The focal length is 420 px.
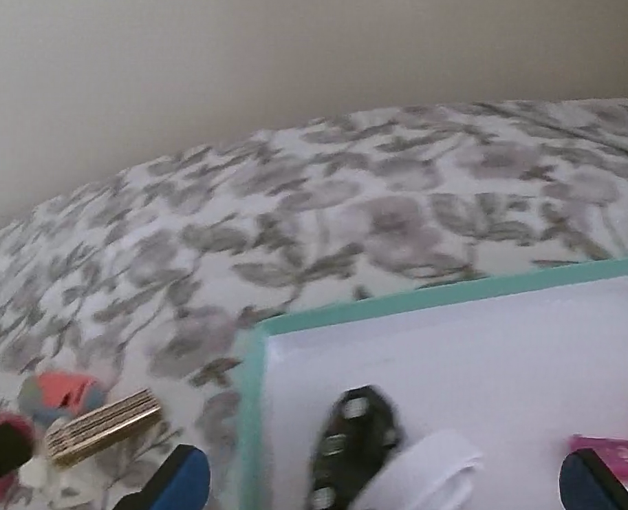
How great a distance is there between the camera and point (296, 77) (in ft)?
1.54

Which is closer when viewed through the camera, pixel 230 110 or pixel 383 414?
pixel 383 414

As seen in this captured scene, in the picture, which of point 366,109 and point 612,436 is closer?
point 612,436

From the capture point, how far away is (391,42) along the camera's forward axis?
0.43m

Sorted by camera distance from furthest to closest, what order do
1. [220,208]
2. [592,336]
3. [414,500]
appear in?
[220,208] → [592,336] → [414,500]

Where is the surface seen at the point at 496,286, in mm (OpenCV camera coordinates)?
(99, 16, 216)

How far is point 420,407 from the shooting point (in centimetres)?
20.1

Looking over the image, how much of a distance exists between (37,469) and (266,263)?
22.6cm

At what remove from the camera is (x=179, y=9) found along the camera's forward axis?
428 mm

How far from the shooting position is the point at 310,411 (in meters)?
0.22

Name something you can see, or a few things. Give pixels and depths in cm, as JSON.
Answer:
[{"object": "black oval remote", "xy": [353, 453], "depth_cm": 16.5}]

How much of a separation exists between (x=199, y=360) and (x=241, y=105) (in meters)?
0.34

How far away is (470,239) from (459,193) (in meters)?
0.05

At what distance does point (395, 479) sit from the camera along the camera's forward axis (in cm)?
13.8

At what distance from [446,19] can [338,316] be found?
14.39 inches

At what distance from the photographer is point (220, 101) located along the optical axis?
0.50 meters

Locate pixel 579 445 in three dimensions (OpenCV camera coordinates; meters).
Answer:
(0.122, 0.086, 0.153)

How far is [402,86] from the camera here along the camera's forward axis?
45.7 centimetres
